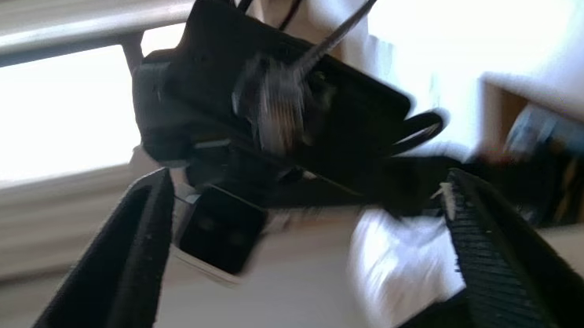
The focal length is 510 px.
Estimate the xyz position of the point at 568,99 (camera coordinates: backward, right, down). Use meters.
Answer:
(-0.592, 0.306, -0.071)

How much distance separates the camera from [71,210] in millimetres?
2545

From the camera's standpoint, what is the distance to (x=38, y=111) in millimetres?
2495

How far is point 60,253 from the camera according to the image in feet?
8.583

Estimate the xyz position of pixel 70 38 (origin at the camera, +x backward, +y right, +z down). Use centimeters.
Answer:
(-240.3, -105.0, -58.6)

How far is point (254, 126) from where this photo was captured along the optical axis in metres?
0.243

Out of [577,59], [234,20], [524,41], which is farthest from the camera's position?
[524,41]

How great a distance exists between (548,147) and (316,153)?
19.02 inches

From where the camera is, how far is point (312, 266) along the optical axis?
9.947 ft

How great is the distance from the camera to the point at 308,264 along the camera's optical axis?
305.7 cm

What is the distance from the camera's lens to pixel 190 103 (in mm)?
241

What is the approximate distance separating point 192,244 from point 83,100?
2.491 m

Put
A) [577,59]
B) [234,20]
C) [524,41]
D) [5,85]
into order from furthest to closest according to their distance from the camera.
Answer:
[5,85] > [524,41] > [577,59] > [234,20]

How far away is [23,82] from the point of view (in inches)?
96.13

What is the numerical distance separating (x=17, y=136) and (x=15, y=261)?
2.160 feet

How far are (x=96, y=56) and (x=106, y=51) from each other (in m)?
0.052

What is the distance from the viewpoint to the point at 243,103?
23.6cm

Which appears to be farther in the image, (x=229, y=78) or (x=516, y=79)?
(x=516, y=79)

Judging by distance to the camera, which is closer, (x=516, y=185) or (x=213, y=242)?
(x=213, y=242)

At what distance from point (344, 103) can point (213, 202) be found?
85 mm

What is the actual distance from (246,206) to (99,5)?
2.254 metres

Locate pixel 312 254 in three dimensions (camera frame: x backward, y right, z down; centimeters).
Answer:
(-312.2, 11.1, 55.7)

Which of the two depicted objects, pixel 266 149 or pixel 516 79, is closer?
pixel 266 149
